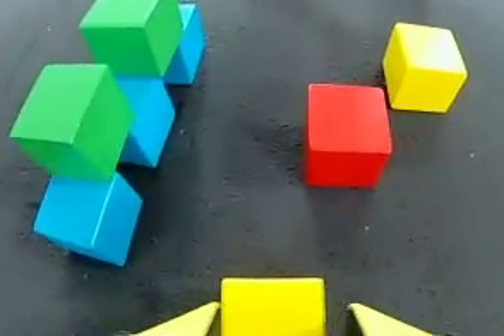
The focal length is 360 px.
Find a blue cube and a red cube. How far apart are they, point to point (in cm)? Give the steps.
Blue cube: at (90, 216), depth ~ 11.4 cm
Red cube: at (348, 146), depth ~ 12.9 cm
Gap across the image ~ 9.5 cm
Depth gap = 12.9 - 11.4 = 1.5 cm
Straight-line distance = sqrt(gap across the image**2 + depth gap**2) = sqrt(9.5**2 + 1.5**2) = 9.6 cm
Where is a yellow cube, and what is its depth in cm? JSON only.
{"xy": [273, 318], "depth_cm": 10.3}
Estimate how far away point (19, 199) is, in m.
0.15
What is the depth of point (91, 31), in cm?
11.8
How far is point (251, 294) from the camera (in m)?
0.11
